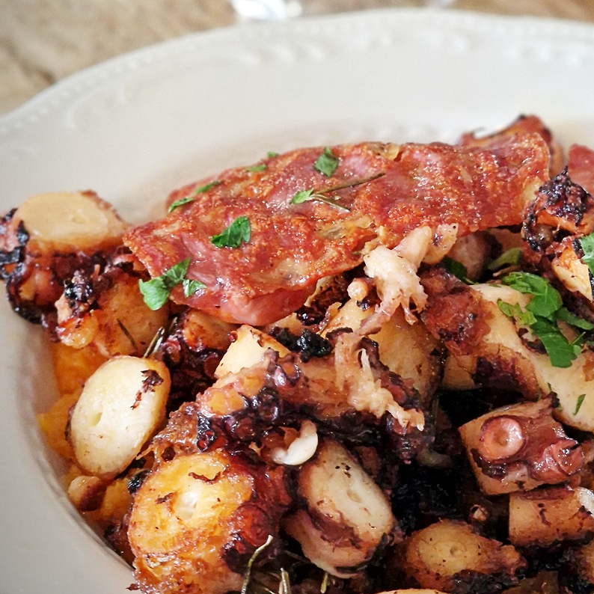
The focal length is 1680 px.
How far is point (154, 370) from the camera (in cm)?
33.3
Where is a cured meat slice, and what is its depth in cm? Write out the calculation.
Pixel: (331, 215)
Endpoints: (146, 263), (547, 158)
Size in pixels = √((547 - 146)² + (263 - 158)²) = 415 px
Actual size ≈ 8.6 cm
Distance from the camera = focal length · actual size / size in pixels = 1680 · 8.6 / 415 = 34.8 cm
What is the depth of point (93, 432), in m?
0.335
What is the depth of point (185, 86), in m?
0.422
